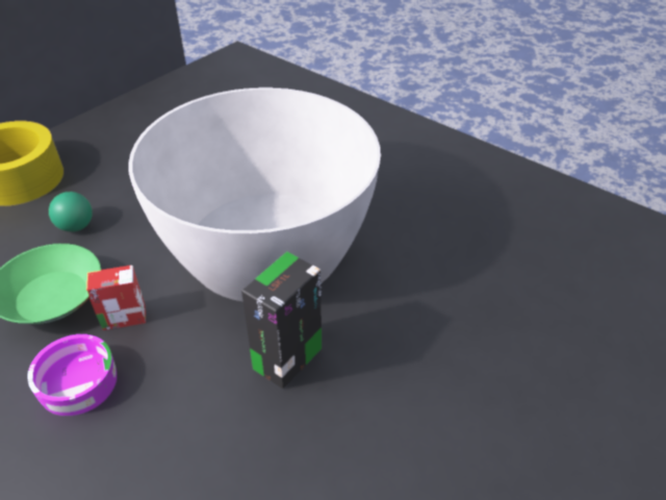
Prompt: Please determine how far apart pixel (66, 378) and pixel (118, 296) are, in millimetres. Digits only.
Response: 81

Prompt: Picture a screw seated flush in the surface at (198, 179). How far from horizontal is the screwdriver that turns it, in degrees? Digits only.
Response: 19

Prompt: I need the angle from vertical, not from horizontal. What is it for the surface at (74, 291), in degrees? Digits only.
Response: 90

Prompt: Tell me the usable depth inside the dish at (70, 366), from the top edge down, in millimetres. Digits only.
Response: 20

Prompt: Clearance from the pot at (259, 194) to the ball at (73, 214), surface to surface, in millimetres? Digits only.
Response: 93

